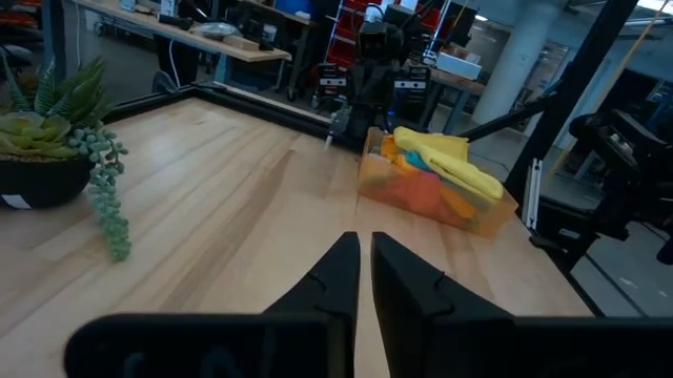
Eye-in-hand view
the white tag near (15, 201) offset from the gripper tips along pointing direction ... 6.9 inches
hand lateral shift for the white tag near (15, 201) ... 11.5 inches to the left
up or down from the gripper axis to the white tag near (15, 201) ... down
